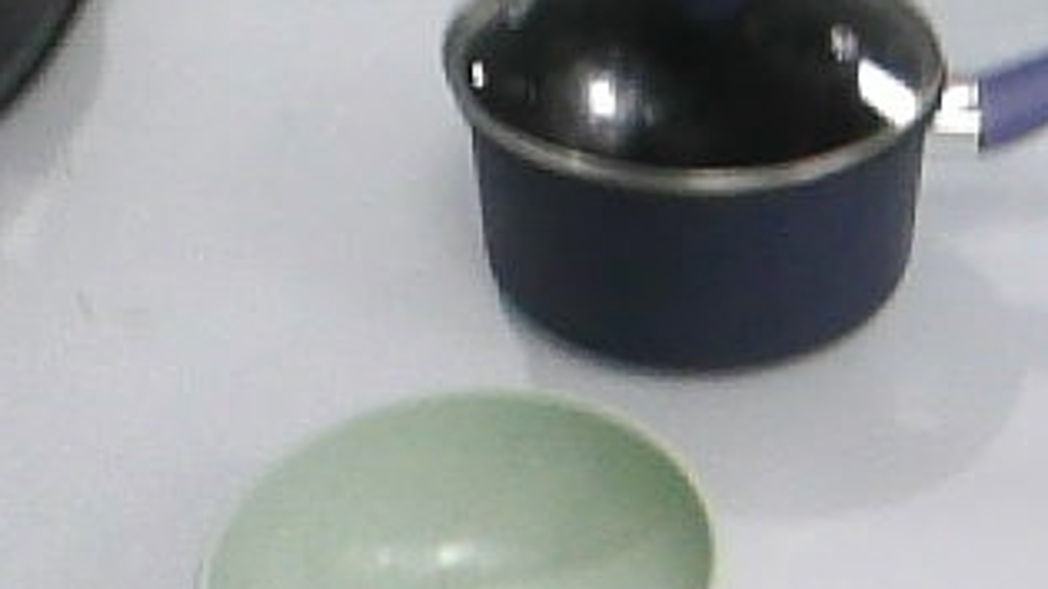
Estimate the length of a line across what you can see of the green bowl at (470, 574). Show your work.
Actual span ≈ 13.6 cm
Edge pixels: (201, 580), (710, 580)
Span in the image = 710 - 201 = 509 px
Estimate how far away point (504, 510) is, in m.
0.514
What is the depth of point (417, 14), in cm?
75.8
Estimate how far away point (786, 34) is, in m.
0.568
